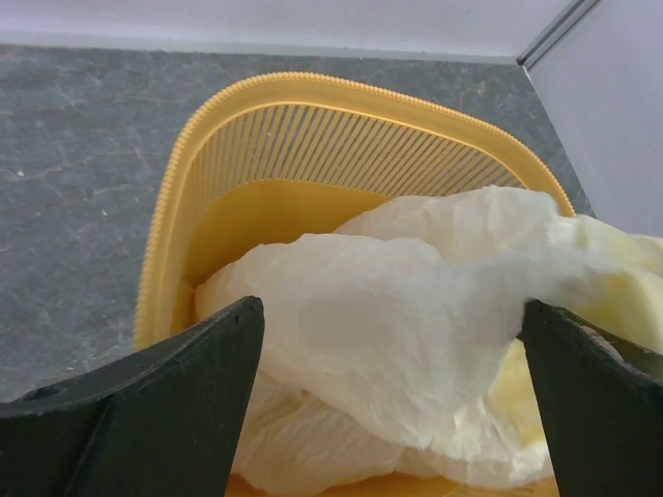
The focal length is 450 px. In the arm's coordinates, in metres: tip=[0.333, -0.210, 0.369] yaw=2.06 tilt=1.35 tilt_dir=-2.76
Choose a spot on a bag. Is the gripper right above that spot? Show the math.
Bag: pixel (385, 311)
Going straight down, the gripper lands at: (352, 332)
Error right in the picture ≈ 0.007 m
Error up in the picture ≈ 0.004 m
Picture right, in the arm's axes = (cos(yaw), sin(yaw)) = (cos(2.06), sin(2.06)) = (-0.470, 0.883)
Picture up, in the arm's axes = (-sin(yaw), cos(yaw)) = (-0.883, -0.470)
Move = error right × picture right + error up × picture up = 0.007 × (-0.470, 0.883) + 0.004 × (-0.883, -0.470) = (-0.007, 0.004) m
Goal = tip + move = (0.333, -0.210) + (-0.007, 0.004) = (0.326, -0.206) m
Distance to move = √((-0.007)² + 0.004²) = 0.008 m
Lined up (within 0.02 m)? 0.008 < 0.02, so yes
